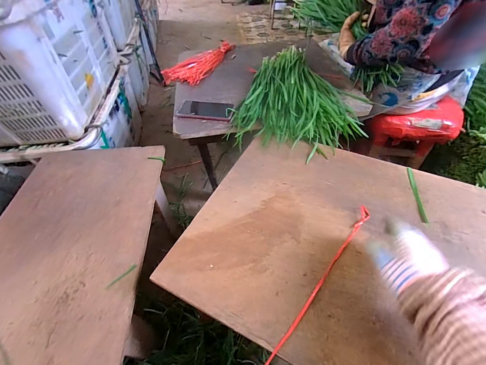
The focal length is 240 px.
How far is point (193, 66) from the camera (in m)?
0.936
